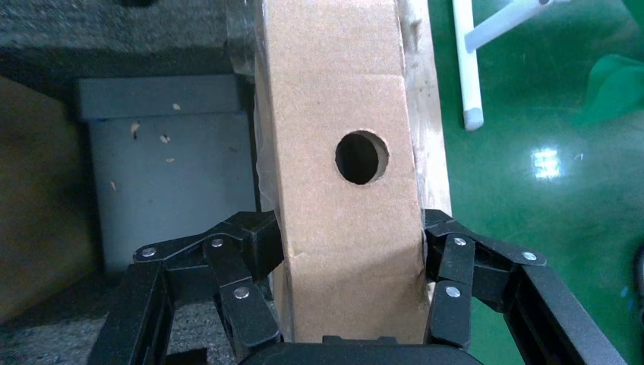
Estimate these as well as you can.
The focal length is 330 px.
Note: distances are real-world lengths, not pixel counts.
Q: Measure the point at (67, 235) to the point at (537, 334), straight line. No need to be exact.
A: 41 centimetres
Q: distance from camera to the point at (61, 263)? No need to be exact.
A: 33 centimetres
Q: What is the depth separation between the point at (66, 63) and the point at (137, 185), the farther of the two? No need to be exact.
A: 8 centimetres
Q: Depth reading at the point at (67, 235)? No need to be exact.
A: 34 centimetres
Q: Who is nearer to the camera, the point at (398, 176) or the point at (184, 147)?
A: the point at (398, 176)
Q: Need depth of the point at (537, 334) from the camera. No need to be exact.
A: 9 centimetres
